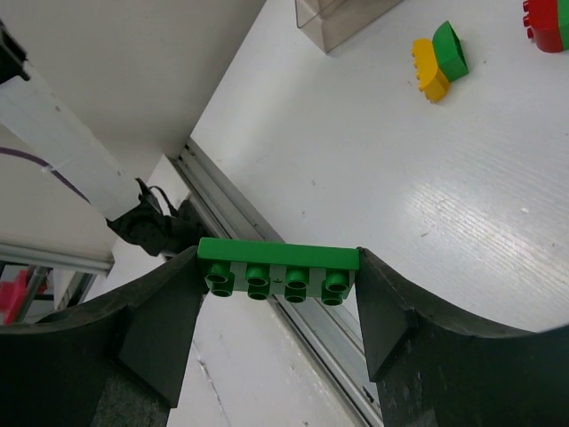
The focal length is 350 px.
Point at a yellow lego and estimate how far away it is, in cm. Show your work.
Position in the image: (433, 82)
Edges: (415, 41), (440, 100)
Span in pixels = sqrt((440 - 415)**2 + (100 - 41)**2) = 64 px
True span ~ 6.8 cm
Distance from the camera = focal length * true span / span in pixels = 350 * 6.8 / 64 = 37.2 cm
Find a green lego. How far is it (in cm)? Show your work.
Position in the image: (261, 269)
Edges: (201, 266), (354, 278)
Span in pixels = sqrt((354 - 201)**2 + (278 - 266)**2) = 153 px
True span ~ 6.0 cm
Distance from the camera = focal length * true span / span in pixels = 350 * 6.0 / 153 = 13.7 cm
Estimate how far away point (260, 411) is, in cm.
39.5
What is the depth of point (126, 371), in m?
0.08
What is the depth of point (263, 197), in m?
0.51
